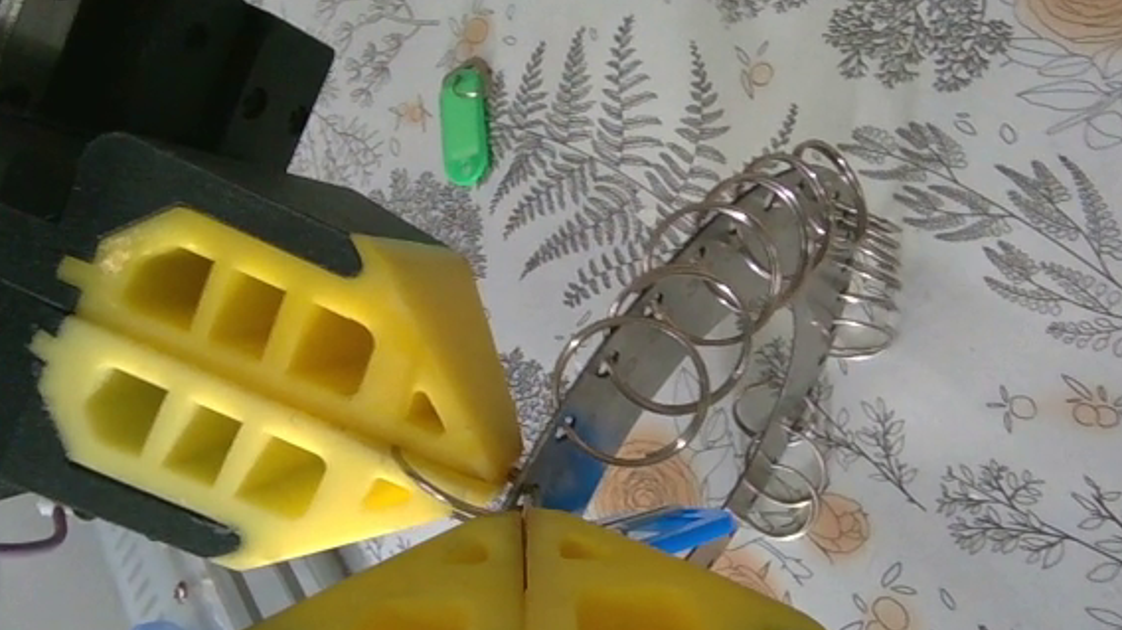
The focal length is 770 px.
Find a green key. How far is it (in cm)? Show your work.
Position in the image: (465, 89)
Edge pixels: (464, 64), (464, 184)
Span in the image = 184 − 64 = 120 px
Real span ≈ 5.0 cm
Depth = focal length × real span ÷ span in the image = 770 × 5.0 ÷ 120 = 32.1 cm
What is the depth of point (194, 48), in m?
0.135
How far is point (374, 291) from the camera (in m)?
0.102
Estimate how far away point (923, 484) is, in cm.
20.2
